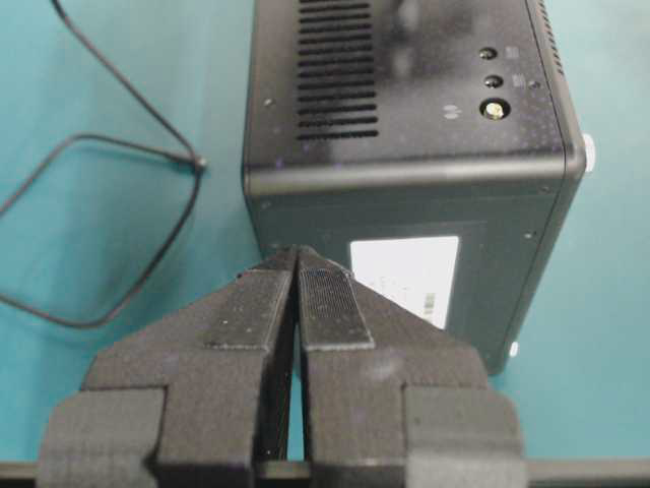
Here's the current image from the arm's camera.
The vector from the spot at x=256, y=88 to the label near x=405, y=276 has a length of 4 inches.
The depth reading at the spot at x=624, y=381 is 14 inches.
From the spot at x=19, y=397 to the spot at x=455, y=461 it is 15 inches.
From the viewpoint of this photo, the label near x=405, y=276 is 11 inches away.
